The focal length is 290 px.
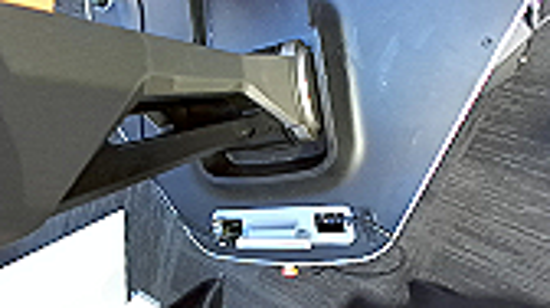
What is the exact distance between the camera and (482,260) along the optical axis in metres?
0.67

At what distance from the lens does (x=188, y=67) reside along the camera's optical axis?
0.576 feet

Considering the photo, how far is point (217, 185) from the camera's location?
1.585 ft

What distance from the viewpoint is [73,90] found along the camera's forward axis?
0.11 m

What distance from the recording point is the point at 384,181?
375mm

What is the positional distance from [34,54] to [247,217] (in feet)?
1.25

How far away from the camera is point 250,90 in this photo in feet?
0.83

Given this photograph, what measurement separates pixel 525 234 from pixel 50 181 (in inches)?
33.43

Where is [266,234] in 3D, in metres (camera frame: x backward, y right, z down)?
(-0.428, -0.001, 0.116)

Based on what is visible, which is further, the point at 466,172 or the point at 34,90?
the point at 466,172

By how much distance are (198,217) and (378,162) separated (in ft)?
1.04

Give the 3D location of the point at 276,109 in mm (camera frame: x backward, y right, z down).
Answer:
(-288, 10, -47)

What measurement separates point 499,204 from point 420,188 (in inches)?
17.17

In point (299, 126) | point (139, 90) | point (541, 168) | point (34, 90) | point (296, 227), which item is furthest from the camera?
point (541, 168)

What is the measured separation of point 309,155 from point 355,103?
10.3 cm

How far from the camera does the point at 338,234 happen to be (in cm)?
40.2

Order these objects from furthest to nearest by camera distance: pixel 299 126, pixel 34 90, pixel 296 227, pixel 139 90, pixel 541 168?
pixel 541 168, pixel 296 227, pixel 299 126, pixel 139 90, pixel 34 90

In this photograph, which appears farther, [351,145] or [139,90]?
[351,145]

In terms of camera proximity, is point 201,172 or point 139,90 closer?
point 139,90

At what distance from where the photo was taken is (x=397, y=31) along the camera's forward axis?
0.35m

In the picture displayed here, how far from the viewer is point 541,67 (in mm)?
583

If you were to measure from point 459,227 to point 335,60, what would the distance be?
0.55 m

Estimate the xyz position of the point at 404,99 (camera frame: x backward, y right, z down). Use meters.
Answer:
(-0.358, 0.172, -0.071)
